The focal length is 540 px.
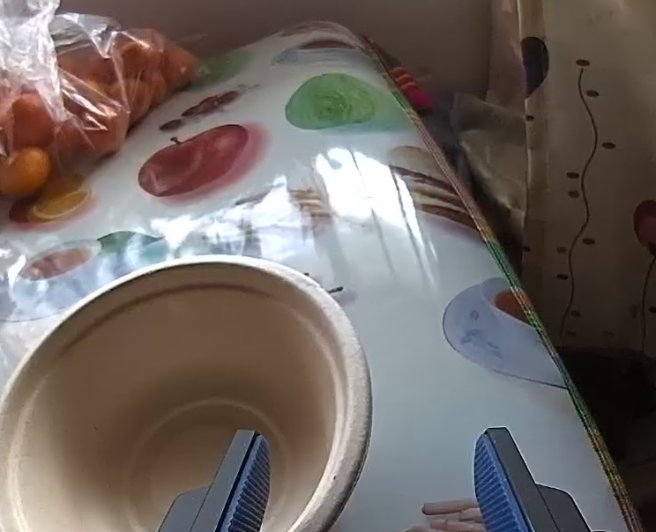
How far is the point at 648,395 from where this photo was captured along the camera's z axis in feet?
1.64

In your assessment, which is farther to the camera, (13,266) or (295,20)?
(295,20)

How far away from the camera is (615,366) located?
1.714 ft

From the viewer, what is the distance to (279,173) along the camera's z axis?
1.047ft

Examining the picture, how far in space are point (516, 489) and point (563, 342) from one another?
362 millimetres

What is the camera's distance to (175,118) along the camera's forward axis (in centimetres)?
42.9

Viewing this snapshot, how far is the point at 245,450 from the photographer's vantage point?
10.7 cm

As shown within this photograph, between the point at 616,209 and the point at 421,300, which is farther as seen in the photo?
the point at 616,209

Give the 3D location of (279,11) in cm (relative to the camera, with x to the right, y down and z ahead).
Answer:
(-5.7, -27.8, 54.5)

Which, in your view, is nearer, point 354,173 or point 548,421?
point 548,421

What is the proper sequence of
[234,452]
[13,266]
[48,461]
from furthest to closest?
[13,266]
[48,461]
[234,452]

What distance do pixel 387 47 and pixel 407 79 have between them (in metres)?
0.08

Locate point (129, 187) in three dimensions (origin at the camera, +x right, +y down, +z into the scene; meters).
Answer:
(-0.137, -0.055, 0.354)

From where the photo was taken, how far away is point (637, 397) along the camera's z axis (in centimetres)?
50.3

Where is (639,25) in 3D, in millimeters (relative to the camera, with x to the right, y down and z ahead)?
(199, -161, 287)

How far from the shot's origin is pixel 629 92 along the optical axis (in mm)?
314

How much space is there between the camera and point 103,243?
30.8 centimetres

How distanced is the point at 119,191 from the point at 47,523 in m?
0.25

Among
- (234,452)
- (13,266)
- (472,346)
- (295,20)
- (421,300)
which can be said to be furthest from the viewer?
(295,20)

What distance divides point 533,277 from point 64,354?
0.35 m

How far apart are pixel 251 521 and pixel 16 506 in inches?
3.80

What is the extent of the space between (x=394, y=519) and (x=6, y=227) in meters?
0.34

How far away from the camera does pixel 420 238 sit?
25.3 centimetres
